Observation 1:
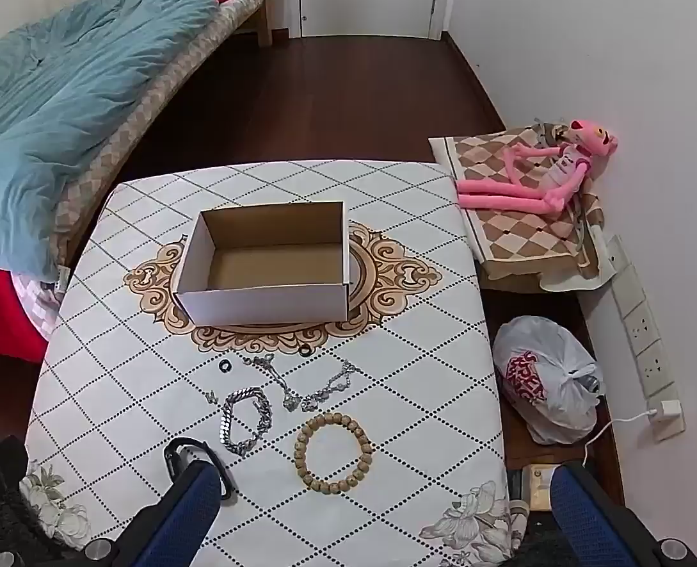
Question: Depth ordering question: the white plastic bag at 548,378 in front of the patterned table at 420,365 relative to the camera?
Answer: No

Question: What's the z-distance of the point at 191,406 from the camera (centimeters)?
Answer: 38.0 centimetres

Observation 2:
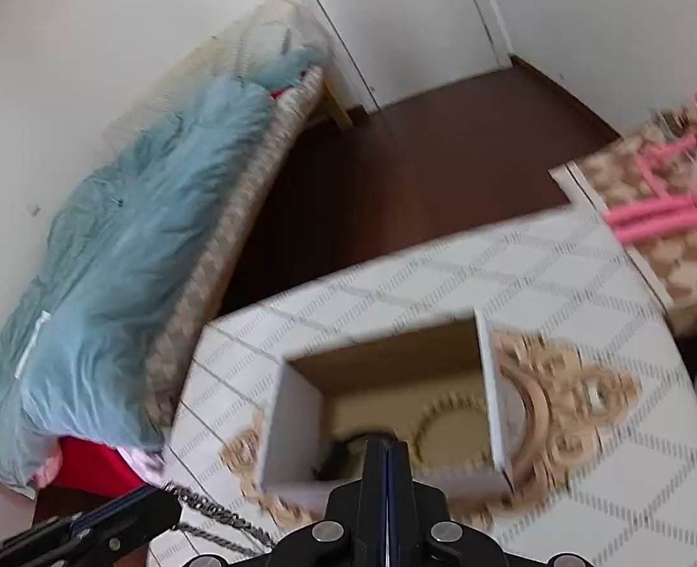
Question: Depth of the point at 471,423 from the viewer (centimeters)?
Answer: 28.8 centimetres

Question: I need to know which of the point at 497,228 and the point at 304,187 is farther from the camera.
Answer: The point at 304,187

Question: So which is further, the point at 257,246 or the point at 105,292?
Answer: The point at 257,246

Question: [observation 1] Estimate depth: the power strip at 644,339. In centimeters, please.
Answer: 61.3 centimetres

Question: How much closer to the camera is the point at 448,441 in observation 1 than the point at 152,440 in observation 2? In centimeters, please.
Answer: 16.6 centimetres

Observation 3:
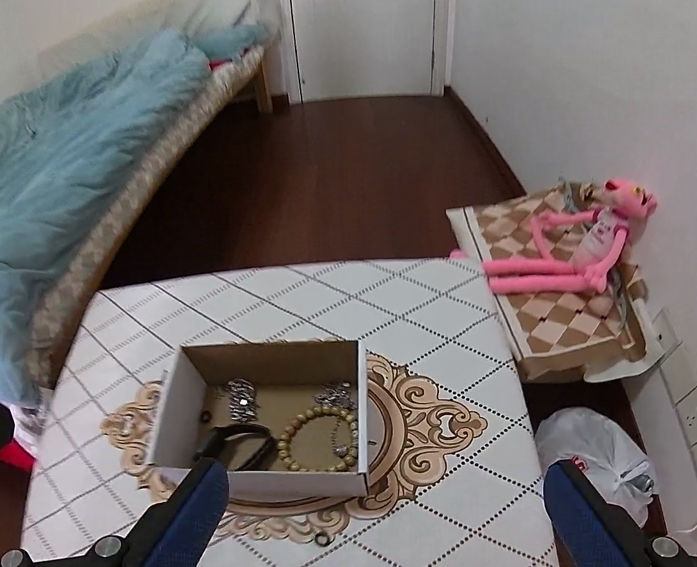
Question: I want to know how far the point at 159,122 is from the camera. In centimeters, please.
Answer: 91.1 centimetres

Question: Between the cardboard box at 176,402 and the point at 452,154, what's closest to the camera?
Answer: The cardboard box at 176,402

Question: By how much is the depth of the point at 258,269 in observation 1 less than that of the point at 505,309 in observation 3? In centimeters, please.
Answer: 25.5 centimetres

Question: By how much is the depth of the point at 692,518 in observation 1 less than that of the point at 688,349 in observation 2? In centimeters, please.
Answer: 18.0 centimetres

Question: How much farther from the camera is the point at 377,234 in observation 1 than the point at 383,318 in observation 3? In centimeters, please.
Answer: 7.1 centimetres

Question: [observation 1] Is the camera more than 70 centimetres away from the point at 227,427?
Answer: No

